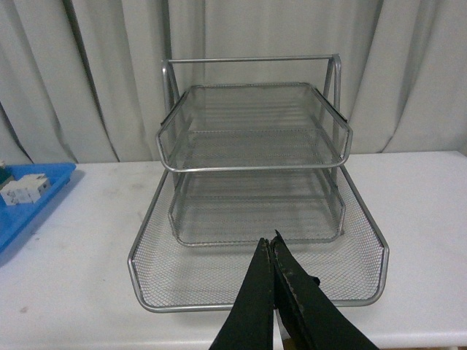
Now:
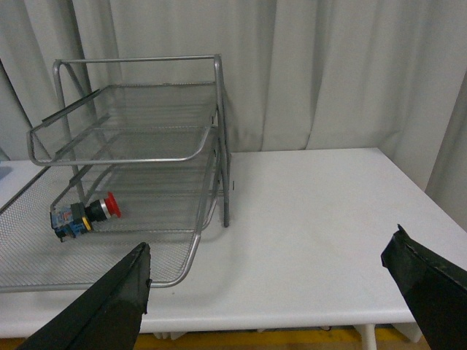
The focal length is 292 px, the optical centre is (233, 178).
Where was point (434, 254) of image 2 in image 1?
on the gripper
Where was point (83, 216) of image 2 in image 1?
moved
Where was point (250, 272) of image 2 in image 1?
hidden
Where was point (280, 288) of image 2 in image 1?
hidden
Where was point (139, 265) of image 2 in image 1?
on the gripper
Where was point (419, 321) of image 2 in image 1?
on the gripper
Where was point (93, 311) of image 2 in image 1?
on the gripper
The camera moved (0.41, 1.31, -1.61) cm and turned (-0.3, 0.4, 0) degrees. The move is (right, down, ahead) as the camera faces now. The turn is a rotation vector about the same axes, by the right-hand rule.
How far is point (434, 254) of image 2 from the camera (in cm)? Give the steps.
Same point in image 1: it moves with the camera, so can't triangulate
Depth ≈ 8.3 cm
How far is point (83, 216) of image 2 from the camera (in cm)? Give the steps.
Same point in image 1: it moved, so can't triangulate
Depth ≈ 39.9 cm
